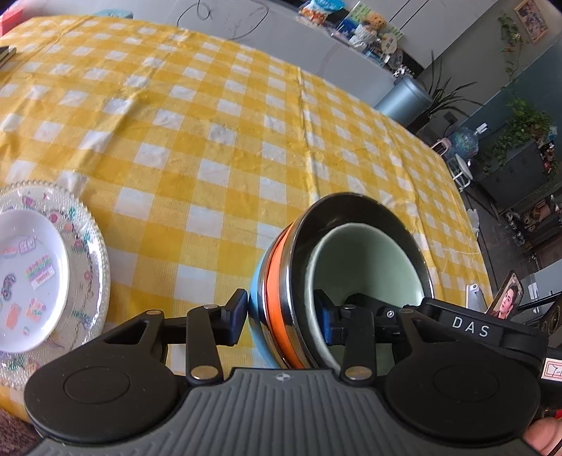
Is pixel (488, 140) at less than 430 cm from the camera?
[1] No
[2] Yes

[2] Yes

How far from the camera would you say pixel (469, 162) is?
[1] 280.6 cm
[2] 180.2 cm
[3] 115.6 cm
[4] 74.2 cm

[2] 180.2 cm

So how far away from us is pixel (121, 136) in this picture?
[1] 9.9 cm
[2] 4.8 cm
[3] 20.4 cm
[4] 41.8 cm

[3] 20.4 cm

